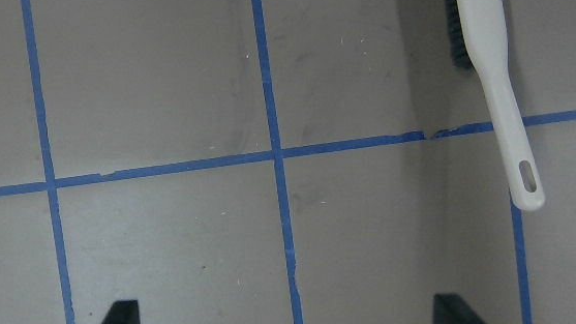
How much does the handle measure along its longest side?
Around 12.4 cm, longest side.
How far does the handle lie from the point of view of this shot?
Approximately 41.2 cm.
